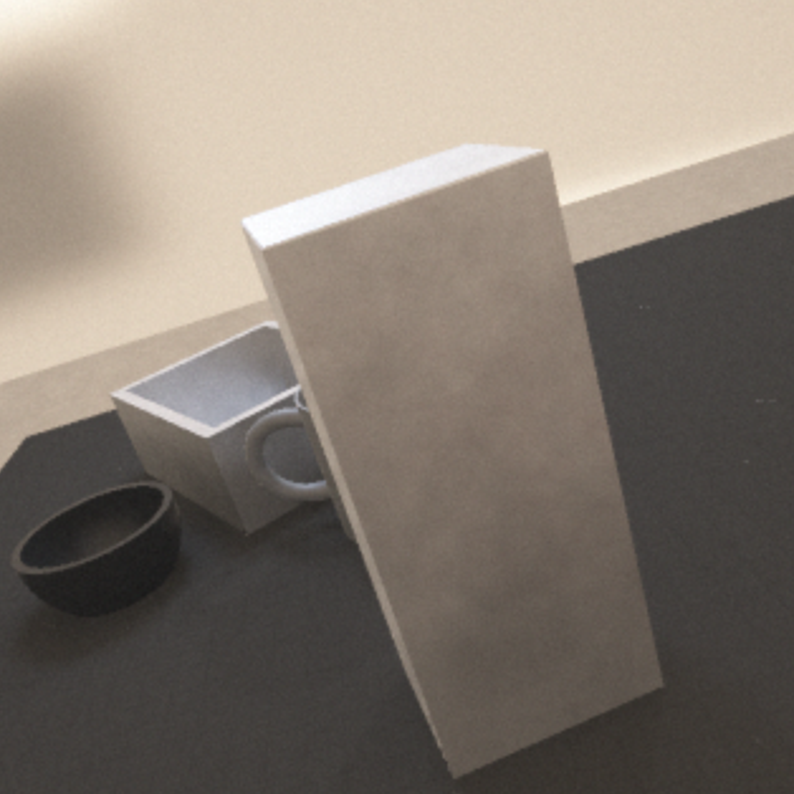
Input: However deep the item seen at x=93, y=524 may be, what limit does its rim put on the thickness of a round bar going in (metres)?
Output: 0.079
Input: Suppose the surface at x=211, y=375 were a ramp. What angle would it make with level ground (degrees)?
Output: 90
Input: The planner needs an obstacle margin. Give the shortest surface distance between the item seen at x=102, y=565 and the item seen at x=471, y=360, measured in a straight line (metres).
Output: 0.167
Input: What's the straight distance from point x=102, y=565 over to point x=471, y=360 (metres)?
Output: 0.271
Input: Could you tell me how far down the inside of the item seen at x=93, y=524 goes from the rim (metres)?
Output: 0.034
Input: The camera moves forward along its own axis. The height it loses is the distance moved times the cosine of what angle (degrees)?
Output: 70
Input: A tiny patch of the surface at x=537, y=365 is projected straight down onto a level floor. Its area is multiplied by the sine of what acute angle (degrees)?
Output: 0
